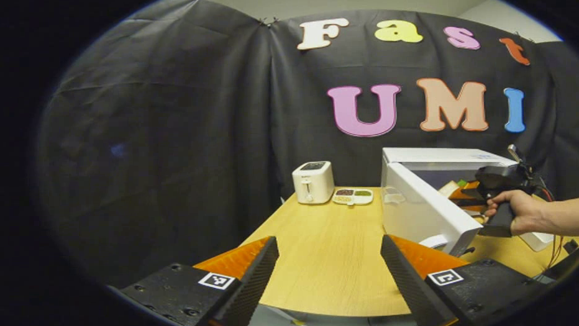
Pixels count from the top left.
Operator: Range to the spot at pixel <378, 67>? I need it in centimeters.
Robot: 71.0 cm
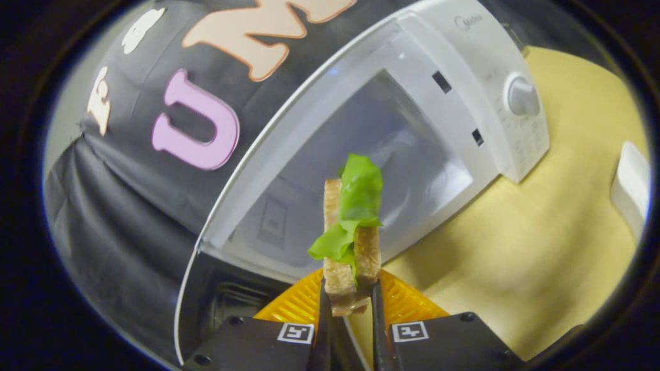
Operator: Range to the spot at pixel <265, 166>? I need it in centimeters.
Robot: 16.4 cm
